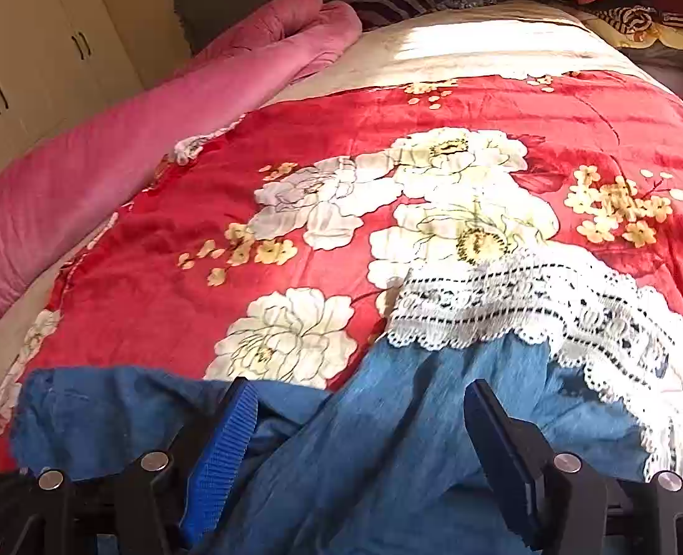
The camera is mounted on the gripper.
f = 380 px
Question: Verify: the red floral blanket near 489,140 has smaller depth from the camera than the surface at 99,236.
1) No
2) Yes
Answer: 2

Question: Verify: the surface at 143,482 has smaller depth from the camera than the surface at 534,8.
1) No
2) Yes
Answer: 2

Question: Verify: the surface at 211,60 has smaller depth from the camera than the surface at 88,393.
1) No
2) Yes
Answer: 1

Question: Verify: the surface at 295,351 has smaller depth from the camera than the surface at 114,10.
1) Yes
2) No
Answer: 1

